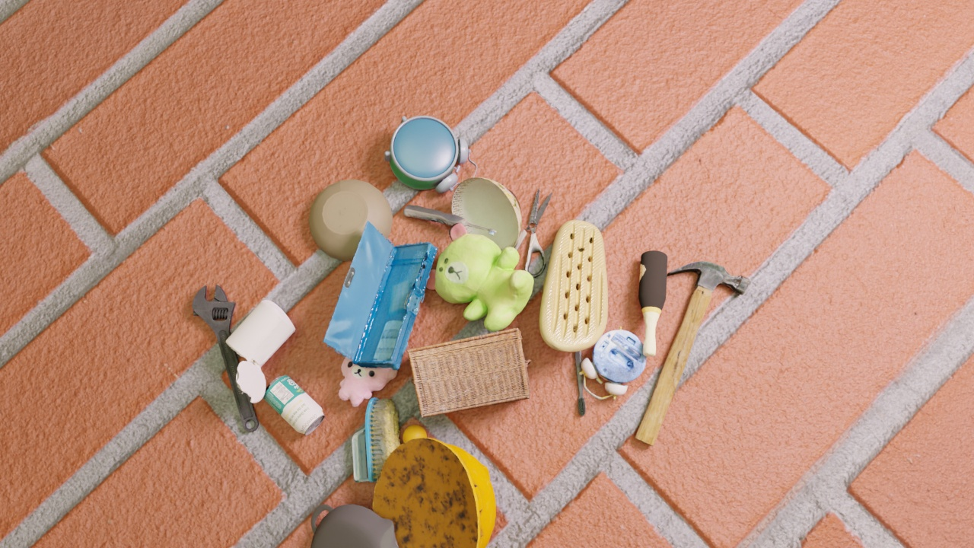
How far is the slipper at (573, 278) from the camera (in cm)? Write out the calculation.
Opposite edges: (573, 219), (573, 352)
Actual size parallel to the image plane ≈ 22.7 cm
Apparent size = 352 - 219 = 133 px
Focal length ≈ 700 px
Distance from the camera = focal length · actual size / apparent size = 700 · 22.7 / 133 = 119.5 cm
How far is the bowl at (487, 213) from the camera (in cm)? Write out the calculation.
Opposite edges: (499, 182), (499, 247)
Actual size parallel to the image plane ≈ 11.2 cm
Apparent size = 247 - 182 = 65 px
Distance from the camera = focal length · actual size / apparent size = 700 · 11.2 / 65 = 120.6 cm
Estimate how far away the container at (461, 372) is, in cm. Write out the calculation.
Opposite edges: (413, 384), (527, 361)
Actual size parallel to the image plane ≈ 19.0 cm
Apparent size = √((527 - 413)² + (384 - 361)²) = 116 px
Distance from the camera = focal length · actual size / apparent size = 700 · 19.0 / 116 = 114.7 cm
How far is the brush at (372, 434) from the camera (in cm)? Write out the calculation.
Opposite edges: (374, 397), (374, 482)
Actual size parallel to the image plane ≈ 14.2 cm
Apparent size = 482 - 397 = 85 px
Distance from the camera = focal length · actual size / apparent size = 700 · 14.2 / 85 = 116.9 cm
